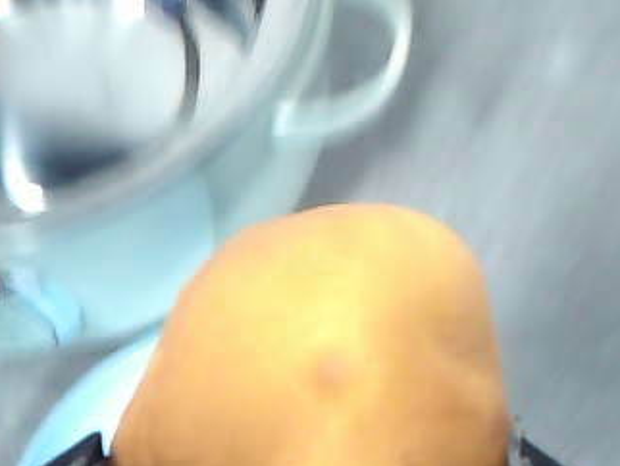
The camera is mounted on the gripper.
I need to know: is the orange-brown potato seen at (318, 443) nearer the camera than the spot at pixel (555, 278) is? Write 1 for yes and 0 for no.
1
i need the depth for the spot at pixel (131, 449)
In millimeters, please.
113 mm from the camera.
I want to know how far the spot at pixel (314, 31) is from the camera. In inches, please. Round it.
It's roughly 12 in from the lens.
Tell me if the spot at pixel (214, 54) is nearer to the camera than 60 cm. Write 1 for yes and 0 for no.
1
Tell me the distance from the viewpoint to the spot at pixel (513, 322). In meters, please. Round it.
I'd estimate 0.39 m.
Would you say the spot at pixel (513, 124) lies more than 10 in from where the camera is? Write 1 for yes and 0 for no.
1
